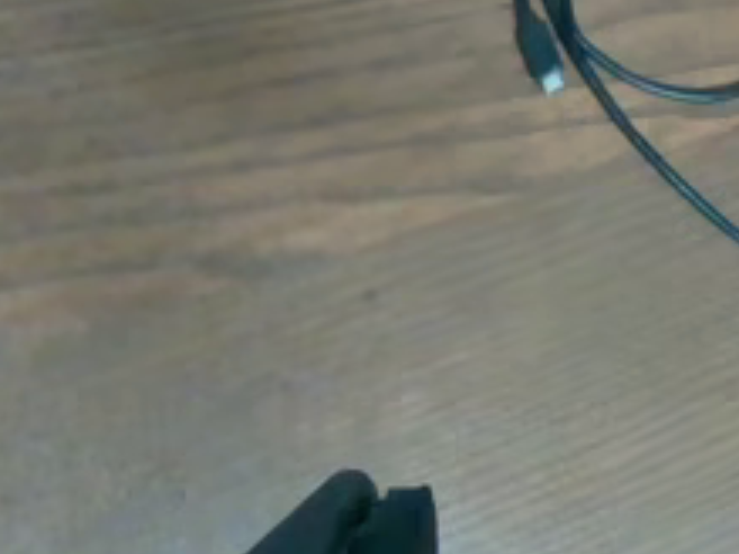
What's the range from the camera to pixel 231,160, in centimetres? Use a full sentence. Answer: The distance between the lens and pixel 231,160 is 38.0 cm.
I need the actual distance from pixel 5,508 to pixel 200,410, not the on-screen one. Answer in centimetres. Use a full sentence. Answer: As the crow flies, pixel 5,508 to pixel 200,410 is 5.8 cm.
What is the depth value of pixel 5,508, in centimetres? Use a full sentence. Answer: Relative to the camera, pixel 5,508 sits at a depth of 35.4 cm.
Say the depth of pixel 619,319. Answer in centimetres. Use a full sentence. Answer: The distance between the lens and pixel 619,319 is 38.0 cm.
What's the camera depth reading for pixel 595,430, in centimetres? Use a full sentence. Answer: The photo places pixel 595,430 at a depth of 37.2 cm.
